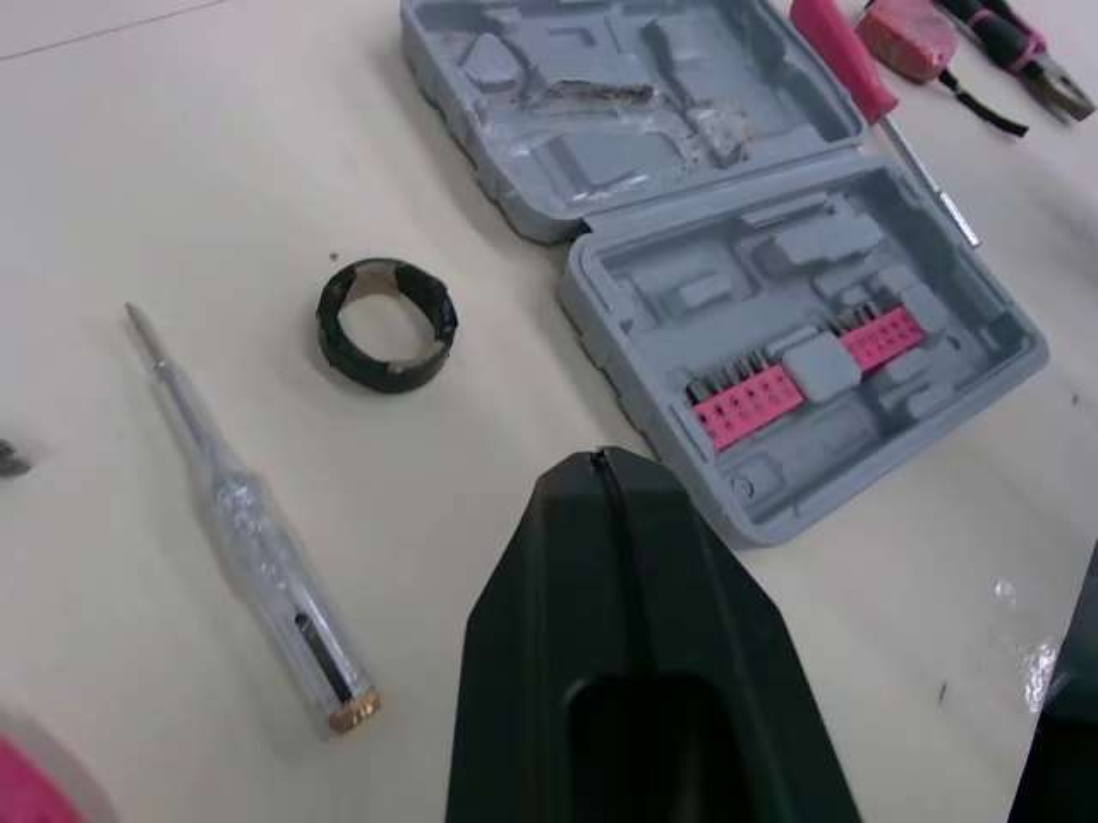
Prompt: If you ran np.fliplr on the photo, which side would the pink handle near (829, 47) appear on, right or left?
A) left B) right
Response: A

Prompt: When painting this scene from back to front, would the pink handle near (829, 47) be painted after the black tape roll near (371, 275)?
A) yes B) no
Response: B

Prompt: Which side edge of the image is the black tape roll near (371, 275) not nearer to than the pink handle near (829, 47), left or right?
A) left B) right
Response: B

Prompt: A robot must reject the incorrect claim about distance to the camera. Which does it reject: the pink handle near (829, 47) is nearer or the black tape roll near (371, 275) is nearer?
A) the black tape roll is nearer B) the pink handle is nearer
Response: B

